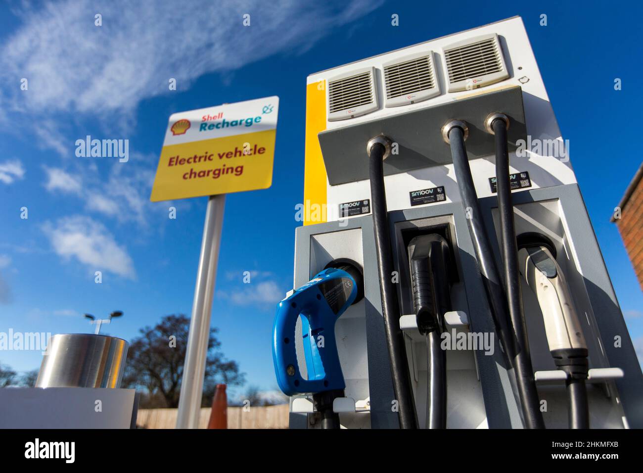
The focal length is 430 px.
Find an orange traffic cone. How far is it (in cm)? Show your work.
Location: (219, 408)
Edges: (217, 428), (221, 384)
Apparent size = √((221 − 217)² + (428 − 384)²) = 44 px
Real size ≈ 40.5 cm
Distance = focal length × real size ÷ apparent size = 430 × 40.5 ÷ 44 = 395.8 cm
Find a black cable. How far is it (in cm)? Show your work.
Location: (514, 283)
Edges: (496, 118), (532, 427)
Apparent size = √((532 − 496)² + (427 − 118)²) = 311 px
Real size ≈ 68.9 cm
Distance = focal length × real size ÷ apparent size = 430 × 68.9 ÷ 311 = 95.3 cm
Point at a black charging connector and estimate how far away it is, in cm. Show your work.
Location: (432, 314)
Edges: (426, 235), (437, 427)
Apparent size = √((437 − 426)² + (427 − 235)²) = 192 px
Real size ≈ 44.8 cm
Distance = focal length × real size ÷ apparent size = 430 × 44.8 ÷ 192 = 100.3 cm
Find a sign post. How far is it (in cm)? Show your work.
Location: (212, 173)
Edges: (181, 426), (227, 104)
Apparent size = √((227 − 181)² + (426 − 104)²) = 325 px
Real size ≈ 146.4 cm
Distance = focal length × real size ÷ apparent size = 430 × 146.4 ÷ 325 = 193.7 cm
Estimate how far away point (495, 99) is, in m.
1.234
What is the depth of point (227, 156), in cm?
193.2
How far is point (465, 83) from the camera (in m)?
1.446
